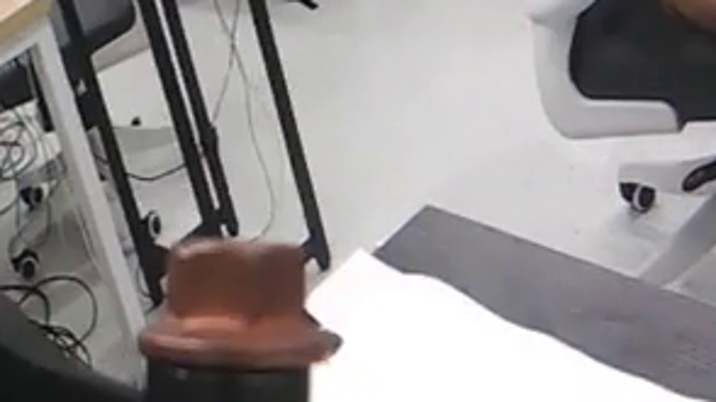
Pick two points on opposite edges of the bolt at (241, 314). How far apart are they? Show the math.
Actual size ≈ 1.2 cm
Opposite edges: (239, 367), (246, 243)
Apparent size = √((246 − 239)² + (367 − 243)²) = 124 px
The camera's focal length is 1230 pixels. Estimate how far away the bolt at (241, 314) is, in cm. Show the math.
Depth = focal length × actual size ÷ apparent size = 1230 × 1.2 ÷ 124 = 11.9 cm
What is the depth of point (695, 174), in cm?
208.7
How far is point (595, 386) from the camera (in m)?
0.628
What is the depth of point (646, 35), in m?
1.365
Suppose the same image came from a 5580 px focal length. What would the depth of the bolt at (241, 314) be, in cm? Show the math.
Depth = focal length × actual size ÷ apparent size = 5580 × 1.2 ÷ 124 = 54.0 cm
